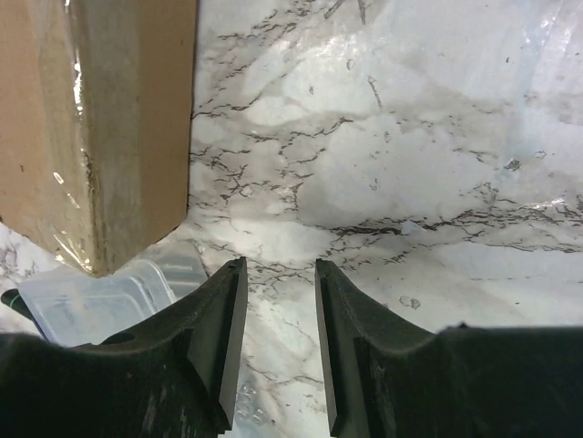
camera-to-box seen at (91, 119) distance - 12.3 cm
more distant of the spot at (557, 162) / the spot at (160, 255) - the spot at (160, 255)
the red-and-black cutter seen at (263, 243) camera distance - not in frame
